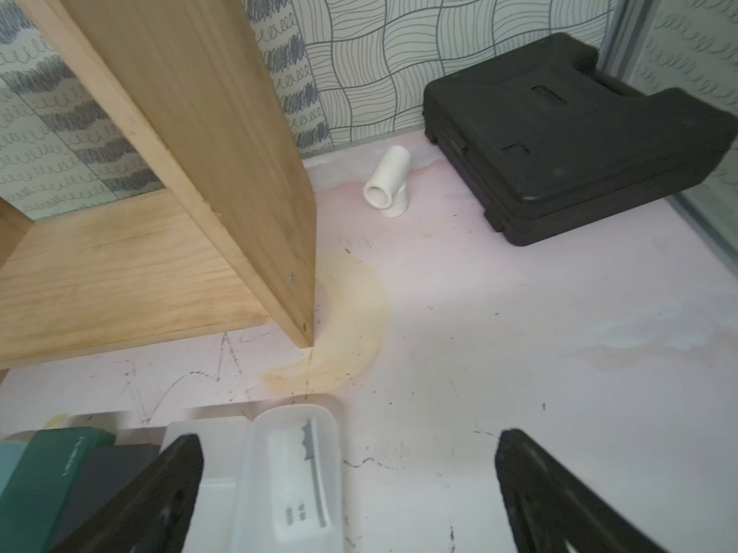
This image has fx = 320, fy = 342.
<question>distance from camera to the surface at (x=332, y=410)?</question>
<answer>The depth is 265 millimetres.</answer>
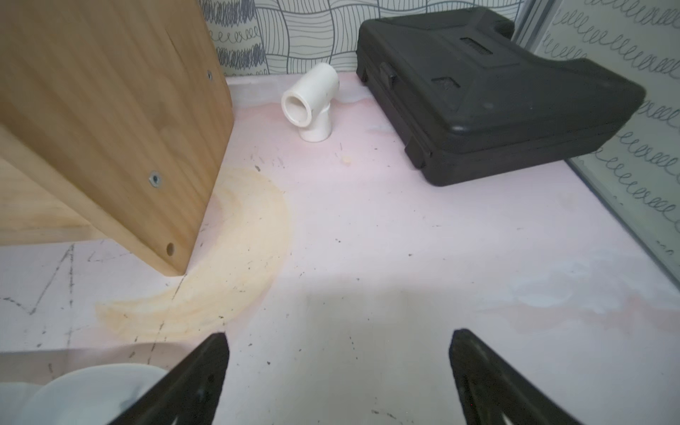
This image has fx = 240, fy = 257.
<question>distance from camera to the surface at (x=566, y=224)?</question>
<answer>The depth is 197 millimetres.</answer>
